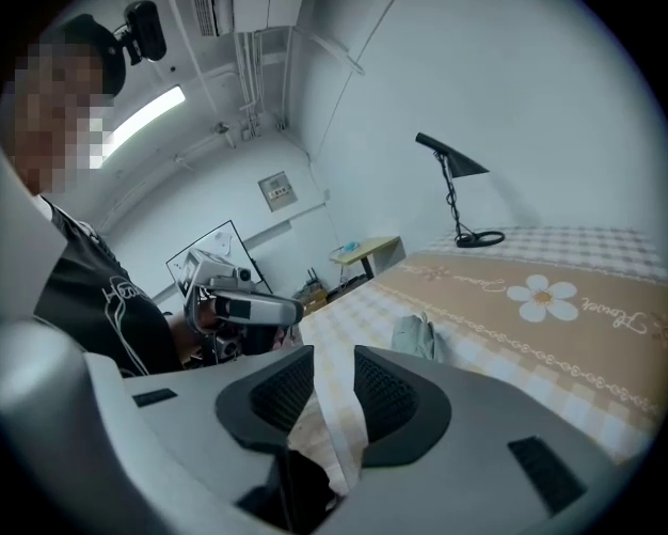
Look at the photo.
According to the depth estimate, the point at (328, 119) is 4.5 ft from the camera.
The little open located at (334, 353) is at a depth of 1.3 ft.
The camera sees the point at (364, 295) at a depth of 2.1 ft.
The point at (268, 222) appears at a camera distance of 7.7 ft.
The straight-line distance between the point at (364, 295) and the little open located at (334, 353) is 1.0 ft.
